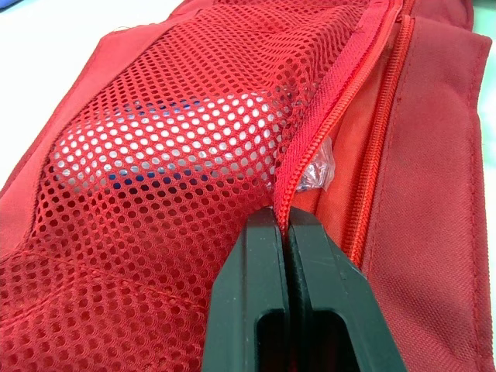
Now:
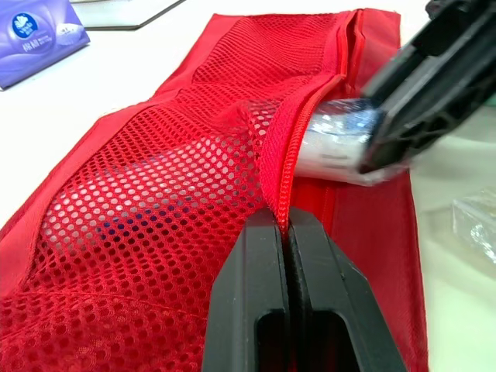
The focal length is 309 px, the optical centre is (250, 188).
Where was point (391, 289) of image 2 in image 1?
[452, 200]
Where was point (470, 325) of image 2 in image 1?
out of view
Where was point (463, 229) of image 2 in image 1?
out of view
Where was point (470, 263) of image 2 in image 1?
out of view
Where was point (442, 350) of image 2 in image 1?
out of view
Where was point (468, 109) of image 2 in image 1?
out of view
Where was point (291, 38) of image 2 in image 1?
out of view
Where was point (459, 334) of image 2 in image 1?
out of view
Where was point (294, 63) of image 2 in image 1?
out of view
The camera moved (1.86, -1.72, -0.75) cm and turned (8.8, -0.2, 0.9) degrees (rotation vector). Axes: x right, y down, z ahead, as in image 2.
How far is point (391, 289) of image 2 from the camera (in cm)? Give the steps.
Same point in image 1: (452, 200)
Lens distortion: small
Corrected for the turn = (452, 200) rotated by (-8.8, 0.2, -0.9) degrees = (458, 245)
Shift in x = 458 - 391 = 67 px
Pixels from centre = 458 - 250 = 208 px
Depth = (focal length * move right - pixels from centre * move ahead) / shift = (309 * 1.86 - 208 * (-0.75)) / 67 = (574.74 - (-156)) / 67 = 730.74 / 67 = 10.9 cm
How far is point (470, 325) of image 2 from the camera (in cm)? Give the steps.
Same point in image 1: out of view, so can't triangulate
Depth by eye: about 9.8 cm
